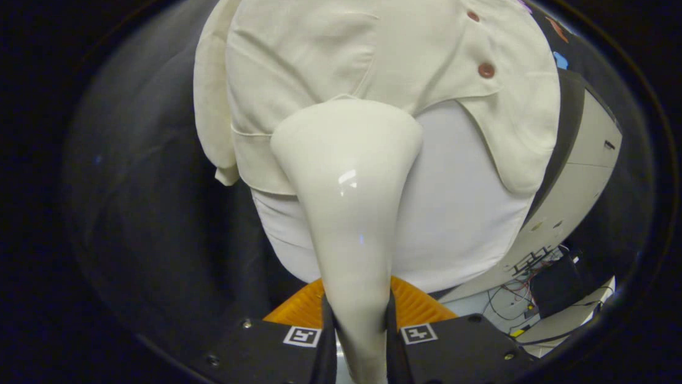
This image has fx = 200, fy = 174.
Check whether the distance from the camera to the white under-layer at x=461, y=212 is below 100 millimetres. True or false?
False
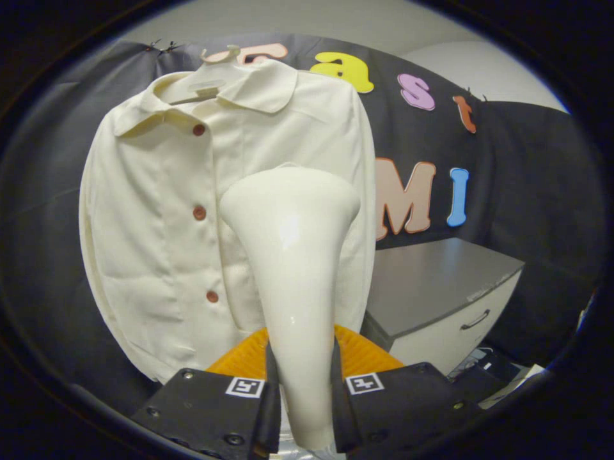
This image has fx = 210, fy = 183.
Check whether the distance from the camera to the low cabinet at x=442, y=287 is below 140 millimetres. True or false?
False
